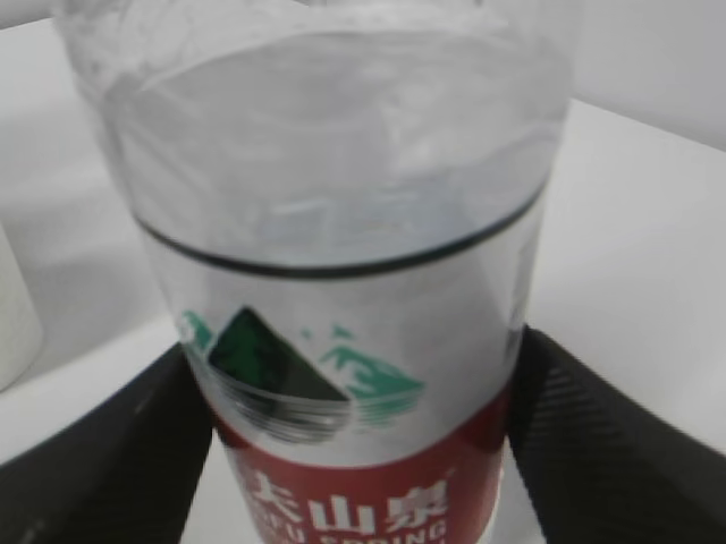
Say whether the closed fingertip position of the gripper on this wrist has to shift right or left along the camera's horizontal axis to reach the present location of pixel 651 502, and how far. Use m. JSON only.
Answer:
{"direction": "right", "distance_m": 0.035}

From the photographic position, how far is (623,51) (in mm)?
338

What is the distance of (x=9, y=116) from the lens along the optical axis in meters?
0.418

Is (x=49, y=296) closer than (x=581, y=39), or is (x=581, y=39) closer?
(x=49, y=296)

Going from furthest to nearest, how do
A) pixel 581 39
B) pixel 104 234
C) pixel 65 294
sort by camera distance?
pixel 581 39, pixel 104 234, pixel 65 294

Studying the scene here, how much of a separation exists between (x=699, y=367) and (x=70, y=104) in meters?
0.440

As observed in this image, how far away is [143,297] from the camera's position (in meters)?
0.248

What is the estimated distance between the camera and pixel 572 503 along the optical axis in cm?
9.0

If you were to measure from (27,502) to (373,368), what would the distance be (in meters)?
0.043

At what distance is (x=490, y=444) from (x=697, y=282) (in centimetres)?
17.1

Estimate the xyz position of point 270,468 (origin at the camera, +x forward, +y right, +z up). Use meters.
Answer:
(0.090, -0.015, -0.035)

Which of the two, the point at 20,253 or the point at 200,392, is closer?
the point at 200,392

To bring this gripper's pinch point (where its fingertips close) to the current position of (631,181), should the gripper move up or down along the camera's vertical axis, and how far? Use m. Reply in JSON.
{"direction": "up", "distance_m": 0.062}

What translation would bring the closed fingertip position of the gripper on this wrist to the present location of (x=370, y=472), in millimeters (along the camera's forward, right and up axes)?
(-36, 2, -8)

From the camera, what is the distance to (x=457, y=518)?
0.104 m

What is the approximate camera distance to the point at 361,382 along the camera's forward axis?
0.074 m

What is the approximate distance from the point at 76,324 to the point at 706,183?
12.09 inches

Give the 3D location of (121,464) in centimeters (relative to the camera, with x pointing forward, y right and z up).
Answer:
(7.7, -3.4, -2.9)

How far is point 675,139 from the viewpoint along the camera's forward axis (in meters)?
0.323

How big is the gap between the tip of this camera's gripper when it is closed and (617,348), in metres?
0.127

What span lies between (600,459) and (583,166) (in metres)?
0.256

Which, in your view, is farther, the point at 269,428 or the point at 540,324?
the point at 540,324

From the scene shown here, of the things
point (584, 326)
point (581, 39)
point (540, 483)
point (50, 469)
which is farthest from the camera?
point (581, 39)

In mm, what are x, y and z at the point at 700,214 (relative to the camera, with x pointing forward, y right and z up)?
(266, 158, 18)

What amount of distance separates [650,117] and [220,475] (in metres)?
0.317

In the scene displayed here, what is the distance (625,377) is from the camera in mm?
196

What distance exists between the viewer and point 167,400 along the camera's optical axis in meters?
0.093
